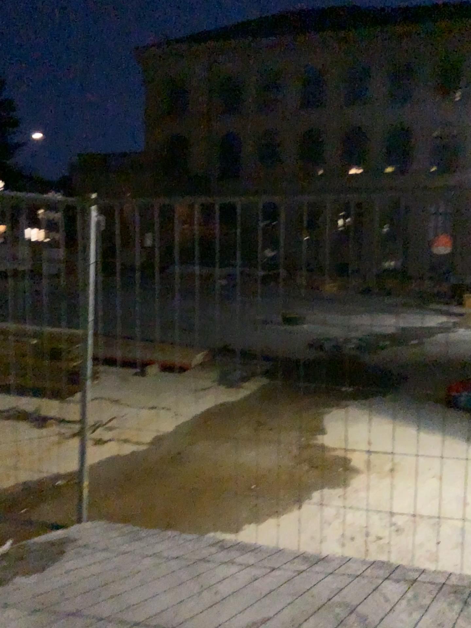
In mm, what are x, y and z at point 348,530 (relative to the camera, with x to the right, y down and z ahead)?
(689, 1348, 3162)

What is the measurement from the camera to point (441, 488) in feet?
12.4

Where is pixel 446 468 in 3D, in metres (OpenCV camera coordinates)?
(1.66, 1.27, 4.10)

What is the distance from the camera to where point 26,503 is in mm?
3326

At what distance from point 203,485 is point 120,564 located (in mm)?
1452

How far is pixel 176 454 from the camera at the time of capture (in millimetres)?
4402

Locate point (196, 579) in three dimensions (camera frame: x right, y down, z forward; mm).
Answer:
(-163, 1158, 2225)

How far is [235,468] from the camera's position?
409 cm

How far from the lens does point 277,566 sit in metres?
2.34

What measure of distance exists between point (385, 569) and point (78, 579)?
1342 mm

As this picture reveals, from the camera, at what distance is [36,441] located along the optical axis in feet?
14.4

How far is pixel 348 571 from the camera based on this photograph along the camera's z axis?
2287mm

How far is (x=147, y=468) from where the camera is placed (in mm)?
4129

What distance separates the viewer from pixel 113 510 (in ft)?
11.2
